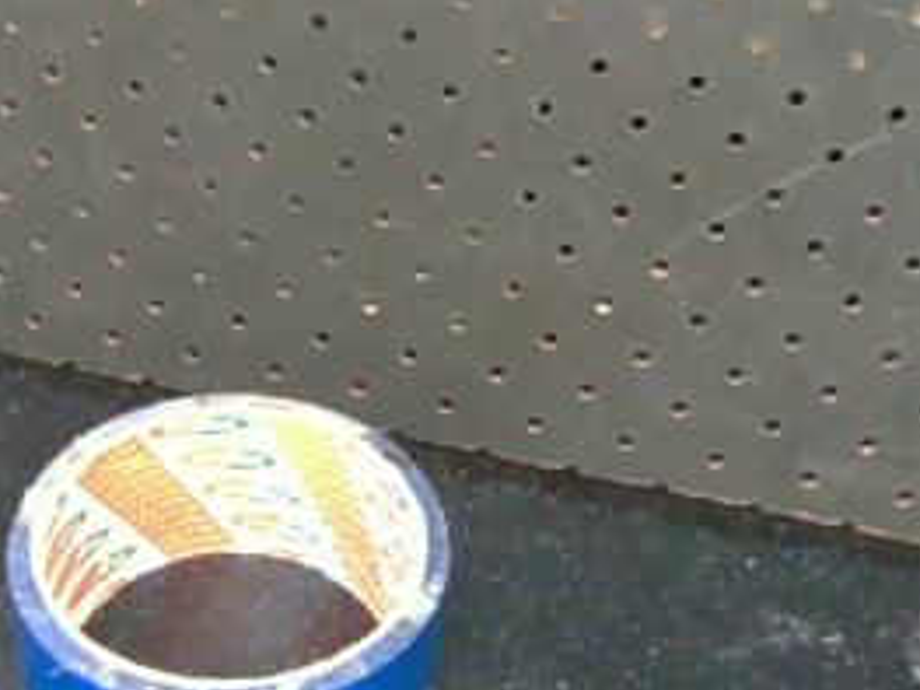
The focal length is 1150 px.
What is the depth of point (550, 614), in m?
0.292
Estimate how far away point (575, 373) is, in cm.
32.9
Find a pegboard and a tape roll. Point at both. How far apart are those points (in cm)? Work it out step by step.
Pegboard: pixel (757, 85), depth ~ 30.4 cm
Tape roll: pixel (215, 478), depth ~ 28.1 cm
Gap in the image plane ~ 17.1 cm
Depth gap = 30.4 - 28.1 = 2.3 cm
Straight-line distance = sqrt(gap in the image plane**2 + depth gap**2) = sqrt(17.1**2 + 2.3**2) = 17.3 cm
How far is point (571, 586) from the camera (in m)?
0.301
